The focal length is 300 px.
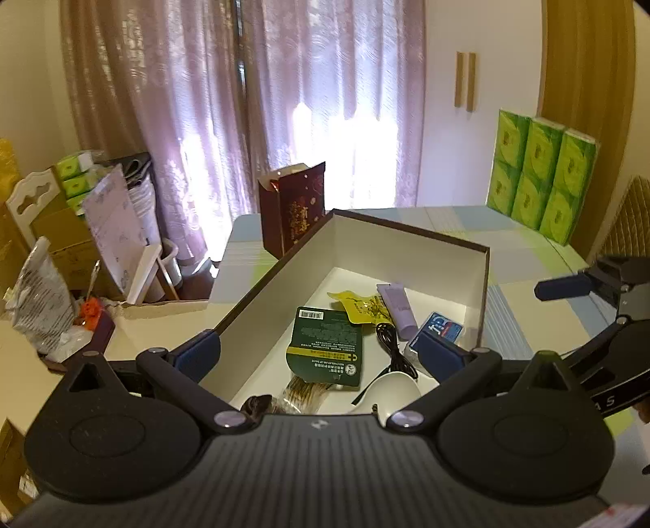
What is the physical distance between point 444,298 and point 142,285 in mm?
1050

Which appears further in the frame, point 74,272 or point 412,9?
point 412,9

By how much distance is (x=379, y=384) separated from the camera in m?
0.315

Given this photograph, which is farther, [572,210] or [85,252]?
[85,252]

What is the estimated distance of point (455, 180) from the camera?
1.109m

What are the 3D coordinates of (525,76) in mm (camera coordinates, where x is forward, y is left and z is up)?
(554, -550, 481)

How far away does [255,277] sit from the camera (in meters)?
0.517

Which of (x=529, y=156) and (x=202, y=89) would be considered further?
(x=202, y=89)

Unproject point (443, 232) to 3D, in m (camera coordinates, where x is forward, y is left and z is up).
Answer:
(0.614, -0.268, 0.055)

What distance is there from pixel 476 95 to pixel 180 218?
5.037 feet

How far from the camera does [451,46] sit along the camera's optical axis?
878 mm

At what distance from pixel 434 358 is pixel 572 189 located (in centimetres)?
65.2

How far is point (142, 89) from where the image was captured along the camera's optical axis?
3.709 feet

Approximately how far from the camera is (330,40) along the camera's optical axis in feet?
3.643

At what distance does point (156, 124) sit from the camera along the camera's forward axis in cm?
124.9

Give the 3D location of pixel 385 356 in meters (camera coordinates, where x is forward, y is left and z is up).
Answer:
(0.381, -0.089, -0.132)

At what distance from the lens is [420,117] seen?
4.348 feet

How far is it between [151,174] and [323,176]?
3.966 feet

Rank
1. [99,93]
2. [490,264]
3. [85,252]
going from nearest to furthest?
1. [490,264]
2. [85,252]
3. [99,93]

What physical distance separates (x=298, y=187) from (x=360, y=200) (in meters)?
1.209

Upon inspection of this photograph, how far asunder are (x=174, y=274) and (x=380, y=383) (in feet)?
4.833

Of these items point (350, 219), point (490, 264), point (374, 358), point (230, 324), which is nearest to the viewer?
point (230, 324)

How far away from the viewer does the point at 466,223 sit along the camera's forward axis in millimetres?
637
